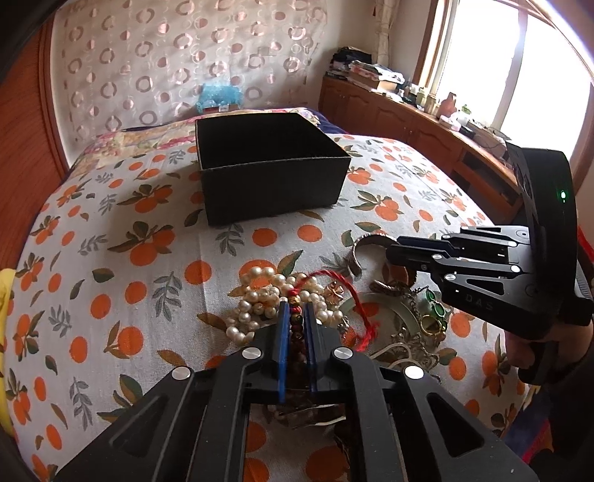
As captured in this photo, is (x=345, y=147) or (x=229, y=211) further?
(x=345, y=147)

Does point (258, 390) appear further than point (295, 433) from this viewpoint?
No

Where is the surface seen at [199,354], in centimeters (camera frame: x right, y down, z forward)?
(-5.9, 6.2, 12.1)

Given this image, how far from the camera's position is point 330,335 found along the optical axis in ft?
0.293

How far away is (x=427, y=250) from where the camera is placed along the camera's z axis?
15.6cm

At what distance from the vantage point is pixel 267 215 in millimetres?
202

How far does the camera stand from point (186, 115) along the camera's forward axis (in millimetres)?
1533

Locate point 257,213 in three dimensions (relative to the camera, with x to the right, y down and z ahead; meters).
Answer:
(-0.034, -0.034, 0.195)

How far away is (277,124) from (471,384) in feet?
1.108

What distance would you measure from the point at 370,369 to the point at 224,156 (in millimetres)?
260

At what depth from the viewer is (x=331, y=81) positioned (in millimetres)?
1654

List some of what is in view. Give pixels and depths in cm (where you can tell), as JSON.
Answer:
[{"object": "empty black box", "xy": [270, 167], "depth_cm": 16.2}, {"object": "curtain", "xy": [178, 56]}, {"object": "silver cuff bracelet", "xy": [359, 252]}, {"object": "pale jade bangle", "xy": [393, 312]}, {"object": "dark beaded bracelet", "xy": [296, 326]}, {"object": "pearl necklace", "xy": [259, 292]}]

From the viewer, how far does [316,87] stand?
177.3cm

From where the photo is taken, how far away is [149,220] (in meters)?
0.182

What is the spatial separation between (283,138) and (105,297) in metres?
0.258

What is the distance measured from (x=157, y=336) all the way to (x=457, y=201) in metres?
0.420

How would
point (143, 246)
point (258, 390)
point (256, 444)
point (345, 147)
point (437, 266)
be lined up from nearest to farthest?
point (258, 390) < point (256, 444) < point (437, 266) < point (143, 246) < point (345, 147)

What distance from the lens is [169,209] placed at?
194 mm
